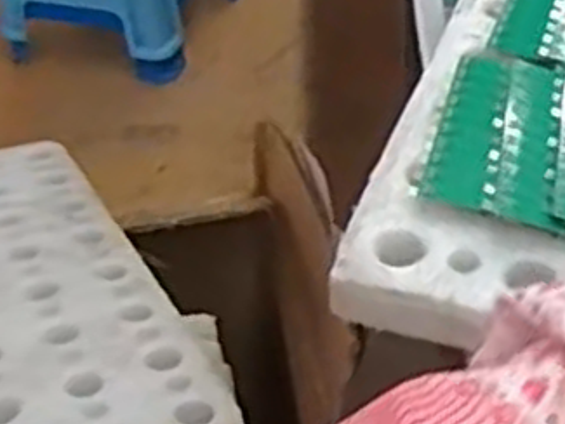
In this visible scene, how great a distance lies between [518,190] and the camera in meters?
0.604

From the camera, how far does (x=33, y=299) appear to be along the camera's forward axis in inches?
36.18

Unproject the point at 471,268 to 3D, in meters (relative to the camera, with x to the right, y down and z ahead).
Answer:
(0.098, 0.029, 0.589)

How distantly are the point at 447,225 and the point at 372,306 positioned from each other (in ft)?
0.231

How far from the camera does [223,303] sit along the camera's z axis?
1.159 metres

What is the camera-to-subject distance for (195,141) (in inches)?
78.07

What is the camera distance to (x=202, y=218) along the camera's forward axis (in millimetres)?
1138

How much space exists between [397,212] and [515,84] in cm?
12.3

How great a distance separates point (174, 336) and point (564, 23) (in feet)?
1.182

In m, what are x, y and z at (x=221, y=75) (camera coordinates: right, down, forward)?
(-0.117, -0.259, 2.168)

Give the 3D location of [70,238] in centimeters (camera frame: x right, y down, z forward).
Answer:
(-19.0, 2.4, 101.4)

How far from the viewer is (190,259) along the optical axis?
1.149 meters

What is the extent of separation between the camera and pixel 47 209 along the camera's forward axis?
107.2 cm

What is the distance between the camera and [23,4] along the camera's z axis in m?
2.153

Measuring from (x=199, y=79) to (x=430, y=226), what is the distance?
62.77 inches

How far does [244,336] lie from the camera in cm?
117.0
